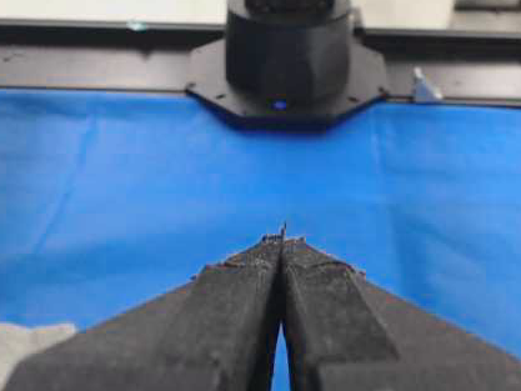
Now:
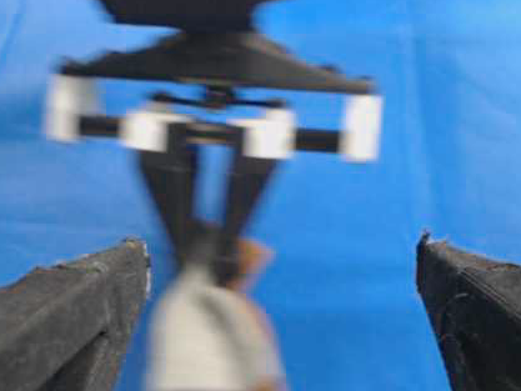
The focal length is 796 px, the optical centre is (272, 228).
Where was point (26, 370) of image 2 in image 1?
on the gripper
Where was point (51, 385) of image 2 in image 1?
on the gripper
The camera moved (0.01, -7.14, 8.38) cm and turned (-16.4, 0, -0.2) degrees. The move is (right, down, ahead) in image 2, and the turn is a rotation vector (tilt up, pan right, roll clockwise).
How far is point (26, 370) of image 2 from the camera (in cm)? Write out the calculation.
Match in image 1: it moves with the camera, so can't triangulate
Depth ≈ 10.8 cm
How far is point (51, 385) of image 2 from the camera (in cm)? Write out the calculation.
Match in image 1: it moves with the camera, so can't triangulate
Depth ≈ 13.6 cm
